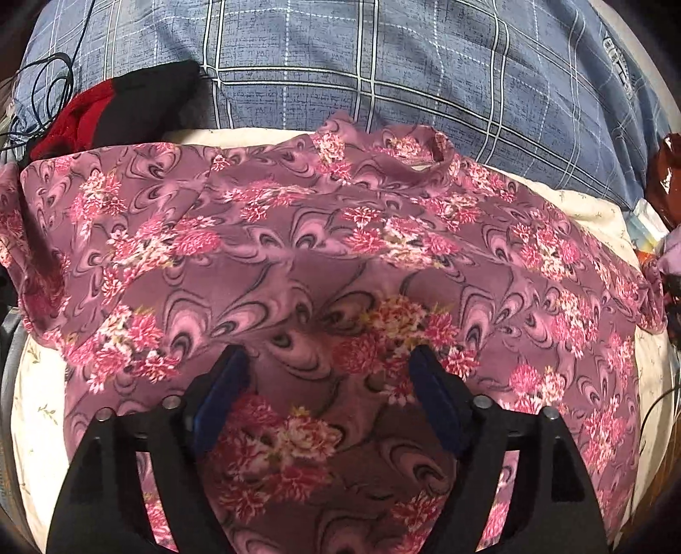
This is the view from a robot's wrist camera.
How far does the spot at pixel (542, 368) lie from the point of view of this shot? The distance from the camera to the spot at pixel (542, 368) comes out to 0.12 metres.
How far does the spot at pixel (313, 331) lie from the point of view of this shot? The distance from the camera to the spot at pixel (313, 331) comes out to 0.12 metres.
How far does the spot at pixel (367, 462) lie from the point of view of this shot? The distance from the camera to the spot at pixel (367, 462) comes out to 0.09 metres.
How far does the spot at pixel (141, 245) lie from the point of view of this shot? The distance from the camera to the spot at pixel (141, 245) comes out to 0.14 metres.
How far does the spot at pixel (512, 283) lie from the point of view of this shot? The distance from the camera to the spot at pixel (512, 283) comes out to 0.14 metres.
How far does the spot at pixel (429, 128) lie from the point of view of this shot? The distance from the camera to the spot at pixel (429, 128) comes out to 0.22 metres.
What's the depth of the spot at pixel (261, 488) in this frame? The spot at pixel (261, 488) lies at roughly 0.08 metres from the camera.
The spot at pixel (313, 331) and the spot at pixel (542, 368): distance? The direct distance between the spot at pixel (313, 331) and the spot at pixel (542, 368) works out to 0.15 metres.
